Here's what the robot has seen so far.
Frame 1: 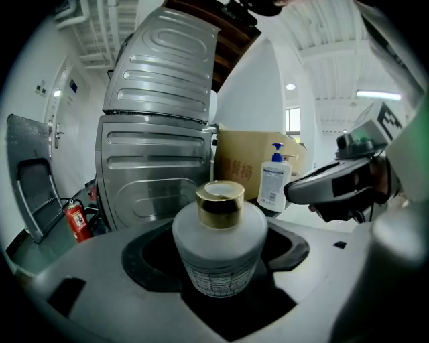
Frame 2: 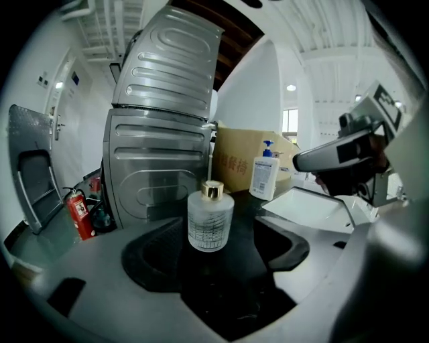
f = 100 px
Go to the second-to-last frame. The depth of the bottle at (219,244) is 5.8 cm.
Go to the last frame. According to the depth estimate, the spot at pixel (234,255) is 13.2 cm from the camera.
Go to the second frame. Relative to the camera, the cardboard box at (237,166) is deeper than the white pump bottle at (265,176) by 33.0 cm.
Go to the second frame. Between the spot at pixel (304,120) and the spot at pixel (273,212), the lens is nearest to the spot at pixel (273,212).
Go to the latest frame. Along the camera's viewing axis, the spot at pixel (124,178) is 33.9 cm out.
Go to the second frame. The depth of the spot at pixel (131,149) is 33.8 cm.
